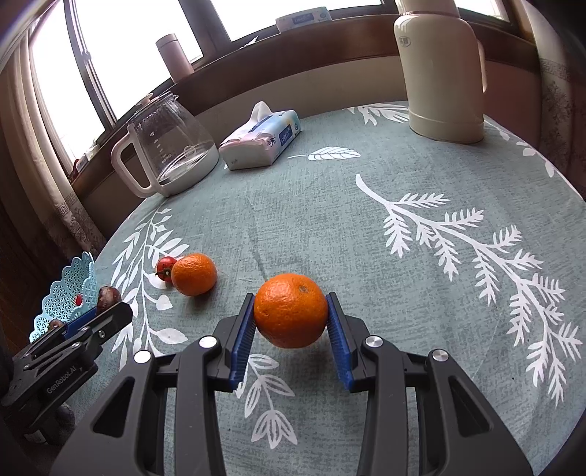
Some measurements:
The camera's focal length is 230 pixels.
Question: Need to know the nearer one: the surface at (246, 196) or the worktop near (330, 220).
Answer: worktop near (330, 220)

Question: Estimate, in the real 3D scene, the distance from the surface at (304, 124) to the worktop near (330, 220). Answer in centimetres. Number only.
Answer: 29.7

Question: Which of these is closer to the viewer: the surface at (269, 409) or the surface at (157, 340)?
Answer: surface at (269, 409)

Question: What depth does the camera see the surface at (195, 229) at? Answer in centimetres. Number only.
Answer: 25.9

